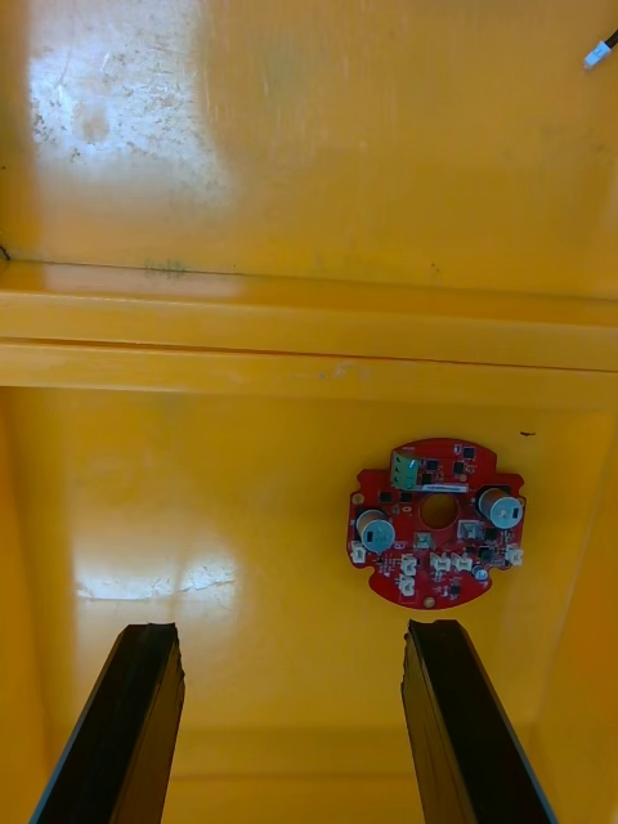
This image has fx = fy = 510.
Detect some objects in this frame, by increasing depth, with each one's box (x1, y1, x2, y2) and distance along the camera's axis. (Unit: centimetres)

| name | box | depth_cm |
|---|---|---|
| white cable connector | [351, 541, 367, 564] | 24.8 |
| white cable connector | [430, 552, 451, 573] | 25.5 |
| red circuit board | [348, 438, 525, 610] | 25.5 |
| white cable connector | [400, 555, 417, 577] | 25.5 |
| white cable connector | [451, 554, 473, 572] | 25.6 |
| white cable connector | [398, 577, 416, 597] | 25.7 |
| white cable connector | [505, 545, 524, 566] | 25.7 |

